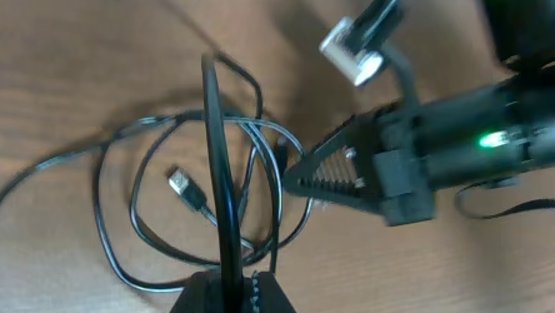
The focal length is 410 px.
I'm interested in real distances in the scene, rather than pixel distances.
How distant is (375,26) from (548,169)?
399 mm

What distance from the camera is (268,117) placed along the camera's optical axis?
13.85 inches

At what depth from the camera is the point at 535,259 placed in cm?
49.3

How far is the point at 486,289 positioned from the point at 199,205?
32.7 cm

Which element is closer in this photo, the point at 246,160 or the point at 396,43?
the point at 246,160

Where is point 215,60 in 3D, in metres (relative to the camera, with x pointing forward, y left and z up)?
(0.335, 0.052, 0.080)

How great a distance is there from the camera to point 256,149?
1.112 feet

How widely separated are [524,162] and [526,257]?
0.306 meters

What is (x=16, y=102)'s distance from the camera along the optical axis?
10.21 inches

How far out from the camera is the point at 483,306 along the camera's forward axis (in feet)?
1.452

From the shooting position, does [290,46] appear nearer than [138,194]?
No

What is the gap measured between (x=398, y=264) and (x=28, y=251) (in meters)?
0.315

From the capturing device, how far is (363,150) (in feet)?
0.853

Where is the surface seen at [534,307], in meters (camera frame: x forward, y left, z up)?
(0.480, -0.282, -0.166)

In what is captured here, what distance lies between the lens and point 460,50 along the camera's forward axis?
484 millimetres

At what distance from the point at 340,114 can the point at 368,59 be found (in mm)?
135

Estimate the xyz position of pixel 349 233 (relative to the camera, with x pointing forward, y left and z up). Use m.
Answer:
(0.375, -0.063, -0.069)

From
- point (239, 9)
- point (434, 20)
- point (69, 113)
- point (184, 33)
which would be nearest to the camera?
point (69, 113)

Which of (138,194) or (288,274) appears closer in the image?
(138,194)

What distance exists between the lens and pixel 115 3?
0.302 meters

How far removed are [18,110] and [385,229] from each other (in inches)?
12.80

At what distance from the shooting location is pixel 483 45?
1.660 feet

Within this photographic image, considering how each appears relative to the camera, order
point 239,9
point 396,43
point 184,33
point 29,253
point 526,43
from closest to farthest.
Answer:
point 526,43
point 29,253
point 184,33
point 239,9
point 396,43
